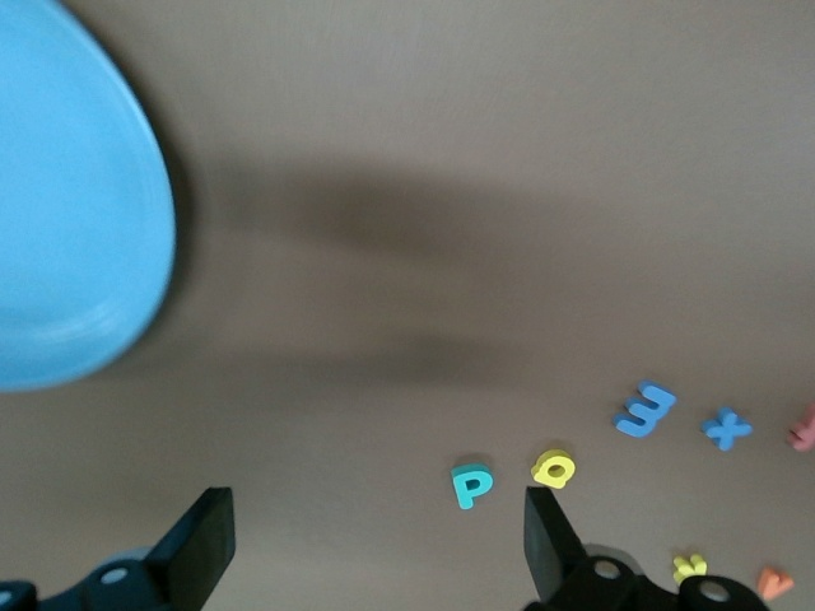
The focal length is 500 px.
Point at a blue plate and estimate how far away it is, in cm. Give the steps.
Position in the image: (85, 197)
Edge pixels: (87, 33), (87, 373)
Apparent size = 373 − 33 = 340 px
True size ≈ 15.6 cm
Distance = focal length × true size / apparent size = 500 × 15.6 / 340 = 22.9 cm
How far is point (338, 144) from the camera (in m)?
0.24
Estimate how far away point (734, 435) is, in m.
0.33
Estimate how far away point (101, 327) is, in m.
0.25
